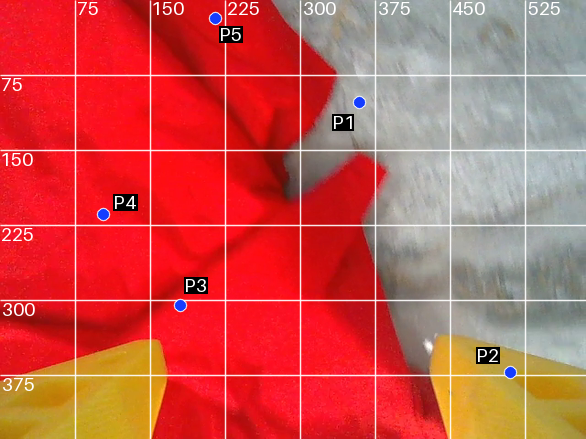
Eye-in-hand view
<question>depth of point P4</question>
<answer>21.2 centimetres.</answer>
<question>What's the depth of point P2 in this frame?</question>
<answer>7.0 centimetres.</answer>
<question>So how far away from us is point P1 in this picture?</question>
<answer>18.5 centimetres.</answer>
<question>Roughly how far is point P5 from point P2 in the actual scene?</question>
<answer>17.9 centimetres.</answer>
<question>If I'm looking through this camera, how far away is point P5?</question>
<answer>16.9 centimetres.</answer>
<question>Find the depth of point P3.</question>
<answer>20.4 centimetres.</answer>
